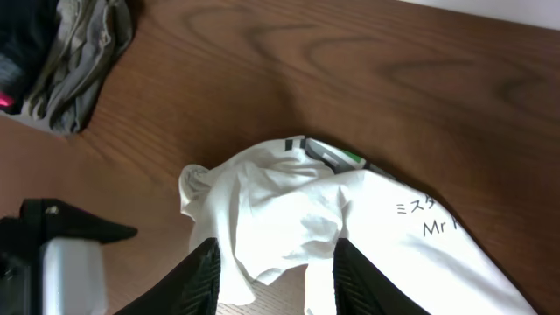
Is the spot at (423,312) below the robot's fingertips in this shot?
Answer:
yes
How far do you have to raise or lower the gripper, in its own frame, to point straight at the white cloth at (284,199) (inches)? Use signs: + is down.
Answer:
3
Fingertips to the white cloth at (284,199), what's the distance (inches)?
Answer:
7
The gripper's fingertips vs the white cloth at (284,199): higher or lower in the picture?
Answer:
lower
